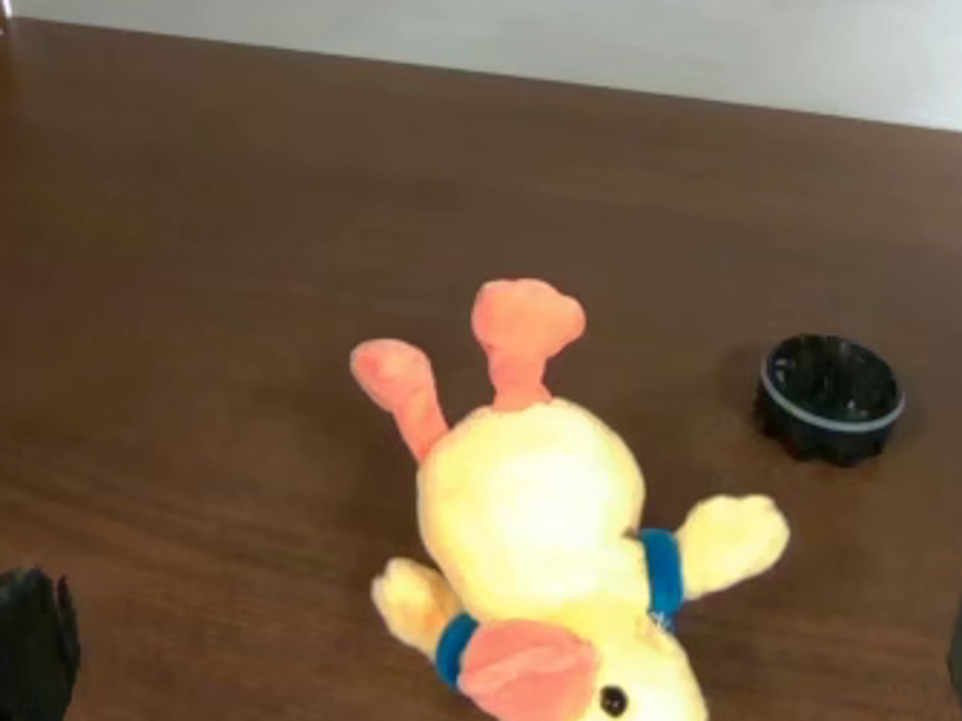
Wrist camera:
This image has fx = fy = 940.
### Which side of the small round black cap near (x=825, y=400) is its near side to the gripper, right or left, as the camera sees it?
Left

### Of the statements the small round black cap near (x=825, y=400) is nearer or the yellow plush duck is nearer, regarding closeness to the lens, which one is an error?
The small round black cap is nearer

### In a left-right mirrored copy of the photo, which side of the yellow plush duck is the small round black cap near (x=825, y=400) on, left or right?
Left

